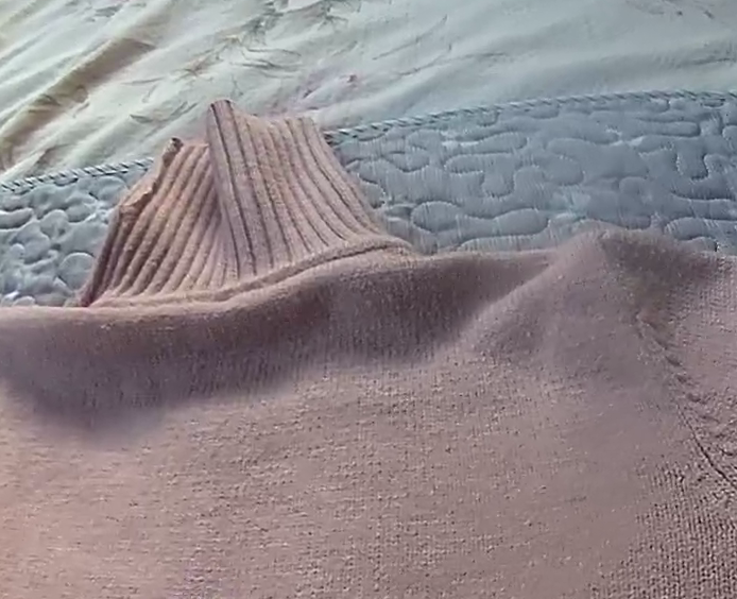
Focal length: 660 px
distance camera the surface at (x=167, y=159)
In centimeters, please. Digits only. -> 37.7
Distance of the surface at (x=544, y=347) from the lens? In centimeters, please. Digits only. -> 24.2
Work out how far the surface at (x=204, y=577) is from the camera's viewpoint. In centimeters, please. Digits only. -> 20.6
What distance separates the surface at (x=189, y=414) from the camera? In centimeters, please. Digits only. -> 26.0
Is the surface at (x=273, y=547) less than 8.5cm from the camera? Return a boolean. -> false
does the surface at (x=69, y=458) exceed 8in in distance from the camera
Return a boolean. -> true
